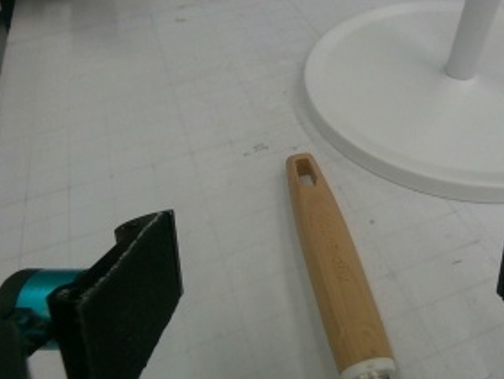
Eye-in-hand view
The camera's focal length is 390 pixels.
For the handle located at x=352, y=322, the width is 0.8 inches.
